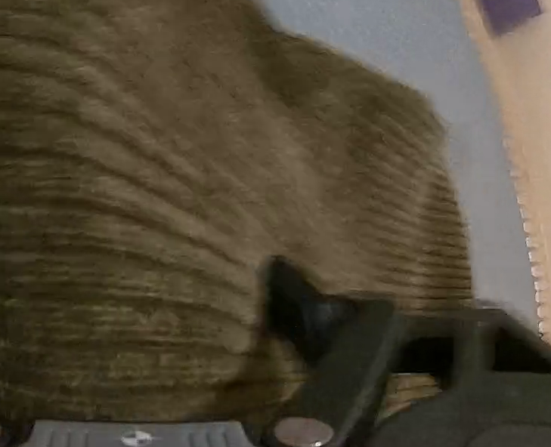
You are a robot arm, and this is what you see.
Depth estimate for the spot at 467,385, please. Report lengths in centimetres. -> The spot at 467,385 has a depth from the camera of 8.0 cm.
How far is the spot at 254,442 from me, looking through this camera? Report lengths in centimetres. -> The camera sees the spot at 254,442 at a depth of 6.8 cm.
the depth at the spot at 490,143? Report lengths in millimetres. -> The spot at 490,143 sits 1147 mm from the camera.
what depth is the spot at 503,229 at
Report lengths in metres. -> Looking through the camera, the spot at 503,229 is about 1.021 m away.
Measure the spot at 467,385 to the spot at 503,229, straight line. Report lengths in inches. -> A straight line from the spot at 467,385 to the spot at 503,229 would be 40.4 in long.
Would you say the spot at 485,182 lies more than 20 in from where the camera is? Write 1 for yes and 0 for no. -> 1
